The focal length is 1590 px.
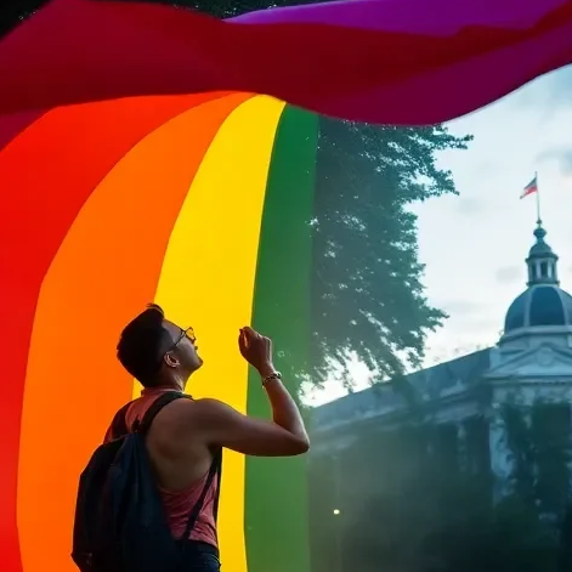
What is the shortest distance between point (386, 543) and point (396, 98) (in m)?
61.5

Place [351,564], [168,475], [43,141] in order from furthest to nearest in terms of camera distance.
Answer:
[351,564]
[43,141]
[168,475]

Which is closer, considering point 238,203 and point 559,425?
point 238,203

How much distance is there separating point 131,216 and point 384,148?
475 inches

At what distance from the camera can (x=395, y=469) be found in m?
69.2

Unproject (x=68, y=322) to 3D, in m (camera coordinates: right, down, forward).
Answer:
(-1.31, 0.22, 9.71)

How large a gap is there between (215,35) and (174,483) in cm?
177

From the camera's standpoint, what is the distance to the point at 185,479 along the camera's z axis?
596 centimetres

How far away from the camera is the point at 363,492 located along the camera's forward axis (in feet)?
223

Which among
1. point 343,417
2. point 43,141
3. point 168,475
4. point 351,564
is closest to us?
point 168,475

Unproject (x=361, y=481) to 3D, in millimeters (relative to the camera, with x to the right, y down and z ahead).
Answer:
(3241, 8428, 68401)

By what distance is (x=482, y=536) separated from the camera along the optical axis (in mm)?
67243

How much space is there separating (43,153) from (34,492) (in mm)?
2047

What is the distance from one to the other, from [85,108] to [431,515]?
2352 inches

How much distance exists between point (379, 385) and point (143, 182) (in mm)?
14566

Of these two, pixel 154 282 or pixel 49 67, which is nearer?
pixel 49 67

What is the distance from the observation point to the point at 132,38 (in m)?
6.58

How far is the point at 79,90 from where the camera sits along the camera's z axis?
6.75 m

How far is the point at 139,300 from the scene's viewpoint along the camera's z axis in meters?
9.89

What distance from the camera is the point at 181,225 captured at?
32.8 feet

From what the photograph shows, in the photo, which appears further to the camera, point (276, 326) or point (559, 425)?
point (559, 425)

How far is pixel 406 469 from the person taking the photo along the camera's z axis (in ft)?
227

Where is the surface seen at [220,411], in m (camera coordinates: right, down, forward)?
(-0.24, 0.47, 5.93)
